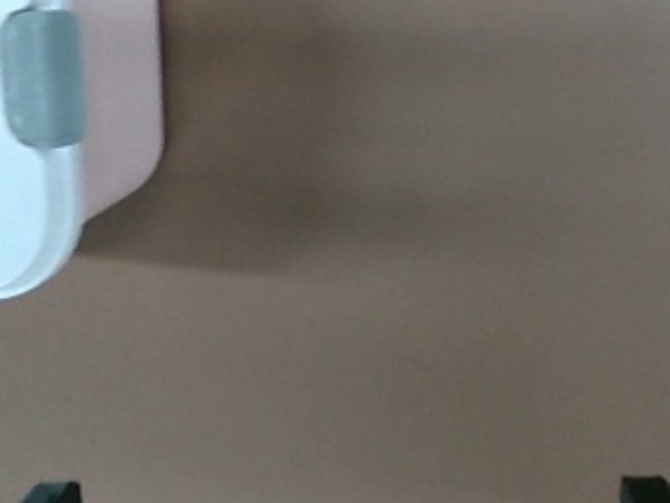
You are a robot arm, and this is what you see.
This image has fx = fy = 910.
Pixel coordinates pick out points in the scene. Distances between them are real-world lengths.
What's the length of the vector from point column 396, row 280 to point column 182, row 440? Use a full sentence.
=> The segment joining point column 396, row 280 and point column 182, row 440 has a length of 0.208m.
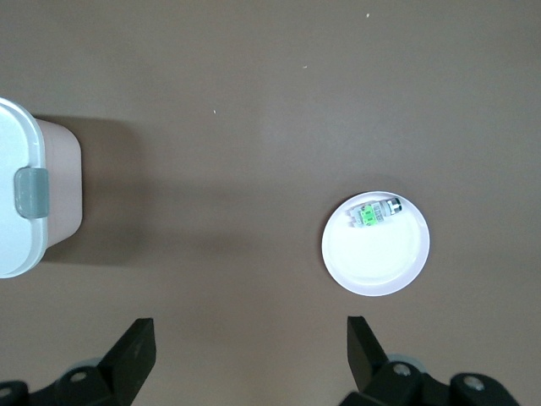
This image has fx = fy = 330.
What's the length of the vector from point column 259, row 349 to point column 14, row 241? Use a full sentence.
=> The segment joining point column 259, row 349 and point column 14, row 241 has a length of 0.426m.
